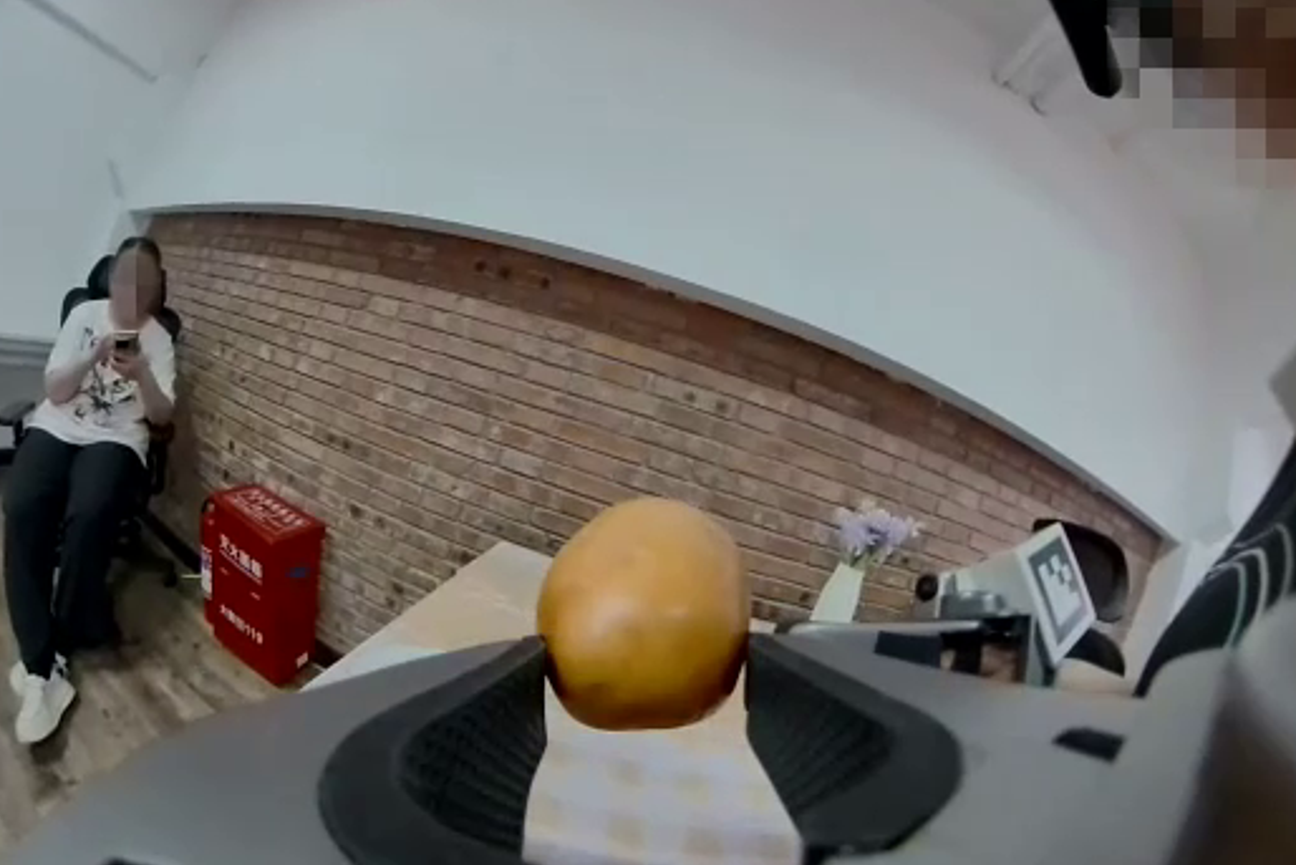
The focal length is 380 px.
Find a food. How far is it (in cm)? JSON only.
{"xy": [644, 596], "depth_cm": 7.4}
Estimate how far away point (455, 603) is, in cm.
52.1
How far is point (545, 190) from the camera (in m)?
0.80
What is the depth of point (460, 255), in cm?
93.7
